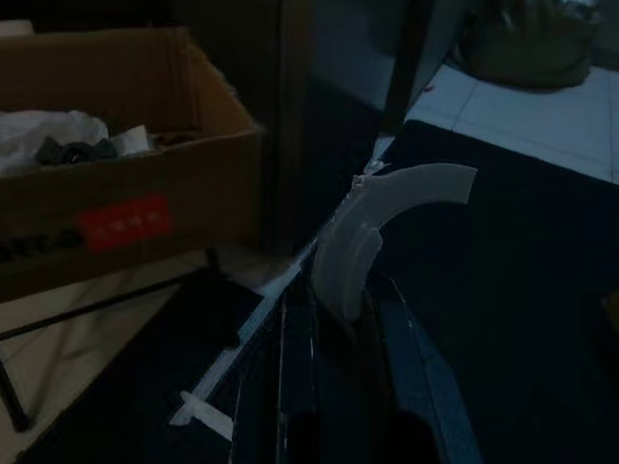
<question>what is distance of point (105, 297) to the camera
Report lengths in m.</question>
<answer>0.976 m</answer>
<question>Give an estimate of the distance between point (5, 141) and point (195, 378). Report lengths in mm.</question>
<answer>538 mm</answer>
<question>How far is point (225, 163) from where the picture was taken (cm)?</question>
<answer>50.3 cm</answer>
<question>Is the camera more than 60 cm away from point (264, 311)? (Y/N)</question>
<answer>Y</answer>
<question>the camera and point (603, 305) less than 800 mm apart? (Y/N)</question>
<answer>N</answer>
